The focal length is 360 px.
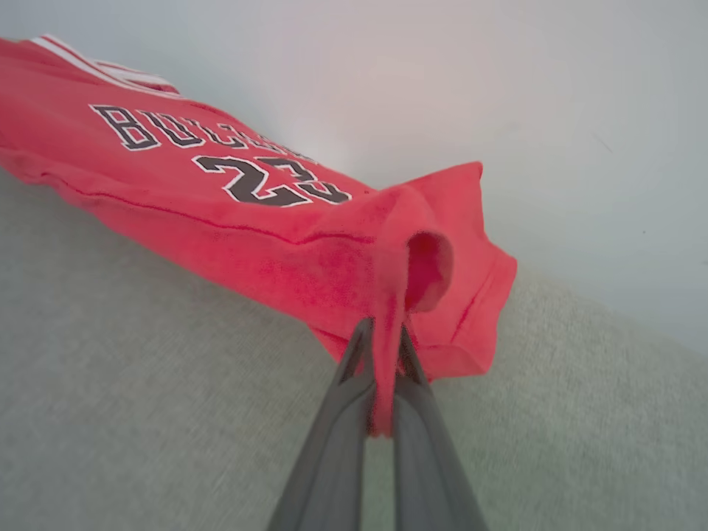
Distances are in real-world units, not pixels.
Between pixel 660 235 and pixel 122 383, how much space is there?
47.0 cm

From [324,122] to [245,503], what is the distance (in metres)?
0.42

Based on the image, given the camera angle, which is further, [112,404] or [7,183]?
[7,183]

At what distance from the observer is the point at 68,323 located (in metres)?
0.19

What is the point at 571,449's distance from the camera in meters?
0.18

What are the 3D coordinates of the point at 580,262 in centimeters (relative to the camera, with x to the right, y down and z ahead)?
(27.6, -0.4, 42.4)

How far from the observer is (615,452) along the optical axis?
181mm

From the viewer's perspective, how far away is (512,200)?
1.348 ft

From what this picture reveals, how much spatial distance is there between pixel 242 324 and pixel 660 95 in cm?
35.8

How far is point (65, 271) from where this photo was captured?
208mm

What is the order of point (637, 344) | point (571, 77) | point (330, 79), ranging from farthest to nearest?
point (330, 79) → point (571, 77) → point (637, 344)

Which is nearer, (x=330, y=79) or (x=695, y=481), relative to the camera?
(x=695, y=481)

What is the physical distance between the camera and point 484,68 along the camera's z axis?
0.33 meters

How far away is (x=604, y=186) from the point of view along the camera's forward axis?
0.35 meters

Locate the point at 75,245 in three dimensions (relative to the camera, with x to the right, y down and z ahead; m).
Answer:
(-0.163, -0.012, 0.219)

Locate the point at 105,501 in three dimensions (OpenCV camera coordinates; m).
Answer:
(-0.101, 0.096, 0.149)

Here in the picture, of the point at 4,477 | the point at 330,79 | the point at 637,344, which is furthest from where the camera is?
the point at 330,79

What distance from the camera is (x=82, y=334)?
0.19 meters

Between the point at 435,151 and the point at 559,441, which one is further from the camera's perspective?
the point at 435,151

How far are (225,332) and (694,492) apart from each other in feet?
0.85

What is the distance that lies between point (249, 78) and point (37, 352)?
410mm

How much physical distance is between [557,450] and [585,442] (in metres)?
0.02

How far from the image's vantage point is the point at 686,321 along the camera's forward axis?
1.334 feet
